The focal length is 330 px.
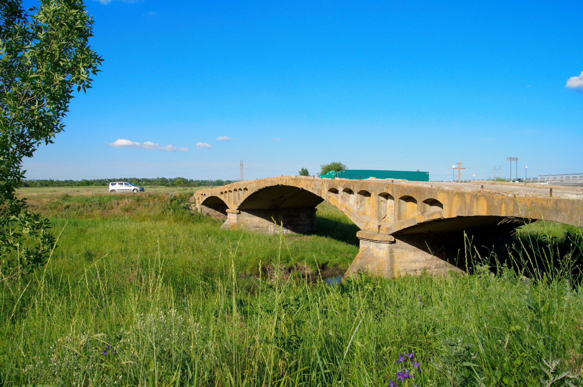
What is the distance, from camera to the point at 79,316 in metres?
3.25

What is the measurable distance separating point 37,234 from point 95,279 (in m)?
1.07

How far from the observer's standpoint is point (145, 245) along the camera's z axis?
1319 centimetres

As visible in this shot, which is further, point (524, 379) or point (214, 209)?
point (214, 209)

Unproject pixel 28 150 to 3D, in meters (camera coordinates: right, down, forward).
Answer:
(-3.78, -0.61, 4.71)

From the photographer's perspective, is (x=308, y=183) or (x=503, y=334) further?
(x=308, y=183)

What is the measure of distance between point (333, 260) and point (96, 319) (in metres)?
11.4

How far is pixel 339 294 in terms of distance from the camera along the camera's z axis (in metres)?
4.41

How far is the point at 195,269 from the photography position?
971 cm

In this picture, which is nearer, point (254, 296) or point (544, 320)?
point (544, 320)

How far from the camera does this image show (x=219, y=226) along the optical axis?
2203 cm

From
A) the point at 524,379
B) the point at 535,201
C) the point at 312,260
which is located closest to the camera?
the point at 524,379

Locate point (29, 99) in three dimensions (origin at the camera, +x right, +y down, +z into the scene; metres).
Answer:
(-3.55, -1.27, 4.45)

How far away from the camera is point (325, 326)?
3049mm

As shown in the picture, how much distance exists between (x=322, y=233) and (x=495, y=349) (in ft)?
58.9

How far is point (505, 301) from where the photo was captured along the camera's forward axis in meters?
2.89

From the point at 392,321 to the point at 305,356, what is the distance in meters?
1.22

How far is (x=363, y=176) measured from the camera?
20.0m

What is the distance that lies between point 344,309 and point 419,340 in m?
1.72

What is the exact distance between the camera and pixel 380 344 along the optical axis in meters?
2.78

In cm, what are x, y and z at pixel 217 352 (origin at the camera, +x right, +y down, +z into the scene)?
(-49, 105, 216)

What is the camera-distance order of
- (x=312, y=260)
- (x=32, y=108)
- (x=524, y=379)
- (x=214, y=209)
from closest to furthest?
1. (x=524, y=379)
2. (x=32, y=108)
3. (x=312, y=260)
4. (x=214, y=209)

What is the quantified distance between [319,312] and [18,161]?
4569 millimetres
